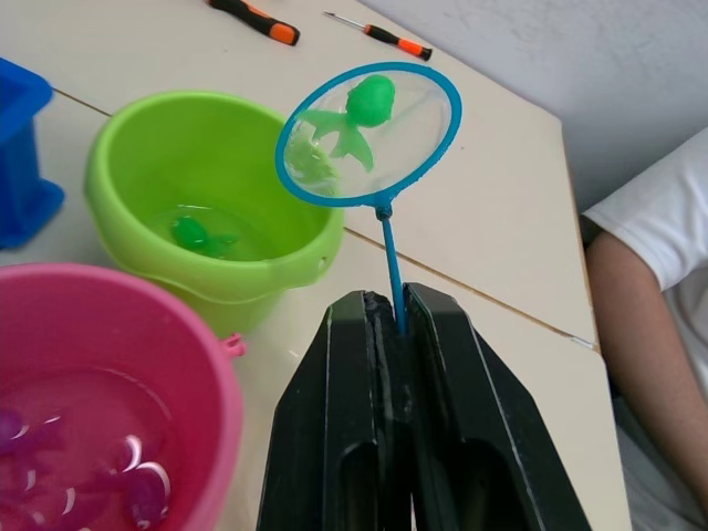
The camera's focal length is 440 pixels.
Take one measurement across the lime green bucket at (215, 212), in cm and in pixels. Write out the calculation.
Actual size ≈ 10.9 cm
Edge pixels: (134, 103), (277, 295)
Size in pixels = √((277 - 134)² + (295 - 103)²) = 239 px
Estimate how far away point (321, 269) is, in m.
0.193
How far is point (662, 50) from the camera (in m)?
0.586
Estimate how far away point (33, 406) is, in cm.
17.3
